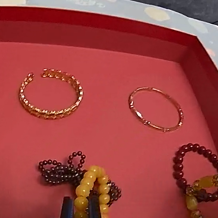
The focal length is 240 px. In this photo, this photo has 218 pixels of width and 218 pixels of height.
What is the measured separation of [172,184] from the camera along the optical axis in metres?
0.20

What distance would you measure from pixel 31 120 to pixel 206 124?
0.19 metres

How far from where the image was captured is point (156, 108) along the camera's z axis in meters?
0.26

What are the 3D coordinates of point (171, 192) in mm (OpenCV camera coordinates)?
(56, 71, 199)

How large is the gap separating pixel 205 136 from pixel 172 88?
0.07 meters

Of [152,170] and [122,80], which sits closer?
[152,170]

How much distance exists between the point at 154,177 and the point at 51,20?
190mm

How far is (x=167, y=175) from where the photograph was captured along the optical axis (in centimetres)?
20.9

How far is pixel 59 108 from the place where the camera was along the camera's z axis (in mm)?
218

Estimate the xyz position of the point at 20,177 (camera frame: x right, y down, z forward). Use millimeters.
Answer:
(-66, 50, 167)

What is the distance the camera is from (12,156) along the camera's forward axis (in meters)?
0.17

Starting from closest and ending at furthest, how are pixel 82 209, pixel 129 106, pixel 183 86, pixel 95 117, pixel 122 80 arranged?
pixel 82 209 → pixel 95 117 → pixel 129 106 → pixel 122 80 → pixel 183 86

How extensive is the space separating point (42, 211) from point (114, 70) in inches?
6.81

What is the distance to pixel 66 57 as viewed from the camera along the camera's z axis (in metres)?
0.26

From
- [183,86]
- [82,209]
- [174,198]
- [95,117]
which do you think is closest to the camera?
[82,209]

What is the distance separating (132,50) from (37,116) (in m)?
0.15

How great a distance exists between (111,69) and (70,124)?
93mm

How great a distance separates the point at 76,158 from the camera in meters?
0.19

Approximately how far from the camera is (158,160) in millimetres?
215

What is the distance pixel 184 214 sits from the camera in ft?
0.62

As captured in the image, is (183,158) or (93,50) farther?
(93,50)

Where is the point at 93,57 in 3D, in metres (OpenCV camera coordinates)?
(-0.017, -0.060, 0.276)
